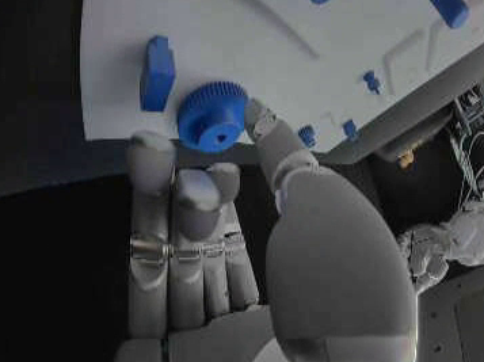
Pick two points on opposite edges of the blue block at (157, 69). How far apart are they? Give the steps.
Physical size: about 3.3 cm
Edges: (157, 35), (157, 111)
Apparent size = 111 - 35 = 76 px
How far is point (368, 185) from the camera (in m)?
2.104
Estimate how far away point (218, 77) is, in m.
0.113
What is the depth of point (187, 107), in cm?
11.4
